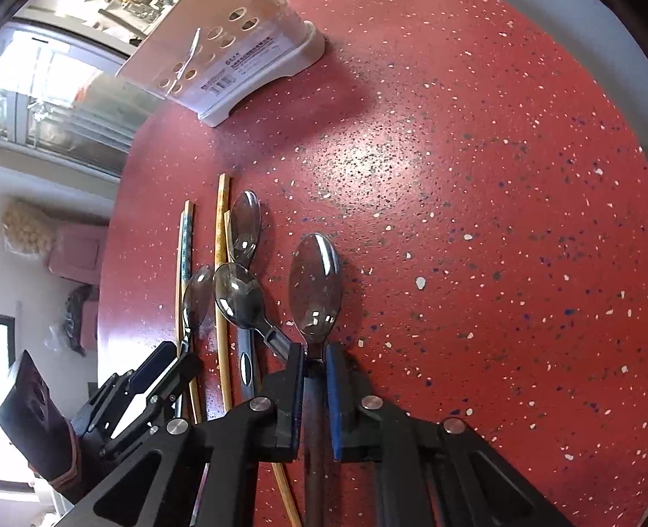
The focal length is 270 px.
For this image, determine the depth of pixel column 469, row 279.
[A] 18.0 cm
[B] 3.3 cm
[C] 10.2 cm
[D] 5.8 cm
[C] 10.2 cm
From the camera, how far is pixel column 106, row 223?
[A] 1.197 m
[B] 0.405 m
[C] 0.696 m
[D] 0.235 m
[A] 1.197 m
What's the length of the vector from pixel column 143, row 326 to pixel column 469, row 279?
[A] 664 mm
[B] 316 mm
[B] 316 mm
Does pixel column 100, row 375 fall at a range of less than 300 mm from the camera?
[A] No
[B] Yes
[A] No
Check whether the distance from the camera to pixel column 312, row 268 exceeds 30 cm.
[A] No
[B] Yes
[A] No
